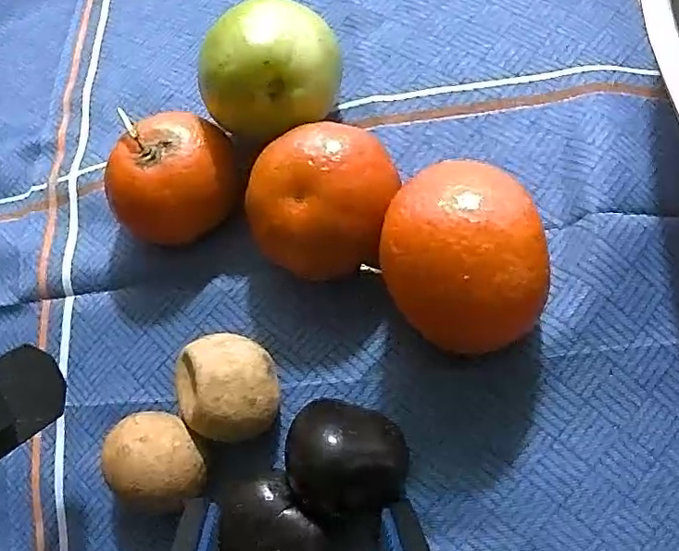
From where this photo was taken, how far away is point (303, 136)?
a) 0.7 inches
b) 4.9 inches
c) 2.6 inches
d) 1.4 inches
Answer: b
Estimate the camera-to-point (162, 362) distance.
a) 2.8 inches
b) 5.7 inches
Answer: b
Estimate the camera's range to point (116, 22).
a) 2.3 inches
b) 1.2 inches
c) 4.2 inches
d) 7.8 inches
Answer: d
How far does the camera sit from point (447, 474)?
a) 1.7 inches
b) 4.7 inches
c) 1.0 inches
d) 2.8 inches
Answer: b
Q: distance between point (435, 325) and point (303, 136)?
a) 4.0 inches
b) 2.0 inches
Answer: b
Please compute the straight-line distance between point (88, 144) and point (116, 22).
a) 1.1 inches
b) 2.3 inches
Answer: b
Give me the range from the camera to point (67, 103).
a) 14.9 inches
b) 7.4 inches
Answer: b
